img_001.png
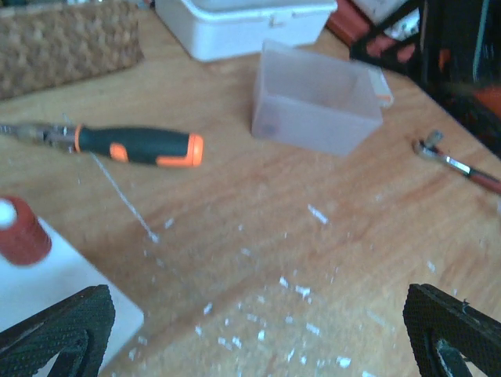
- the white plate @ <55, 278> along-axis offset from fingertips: 3.9 inches
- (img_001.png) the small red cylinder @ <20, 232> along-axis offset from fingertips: 3.4 inches
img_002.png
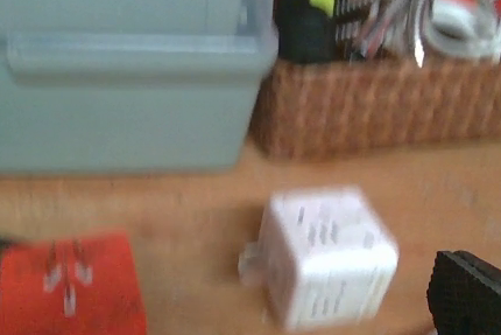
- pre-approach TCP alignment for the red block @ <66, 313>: left 2.4 inches, down 3.3 inches
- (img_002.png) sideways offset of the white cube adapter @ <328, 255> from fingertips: right 2.3 inches
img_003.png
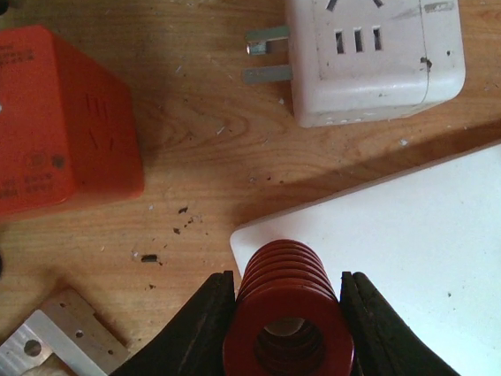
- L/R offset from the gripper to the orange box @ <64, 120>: left 2.9 inches
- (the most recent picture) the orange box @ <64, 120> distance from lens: 4.4 inches
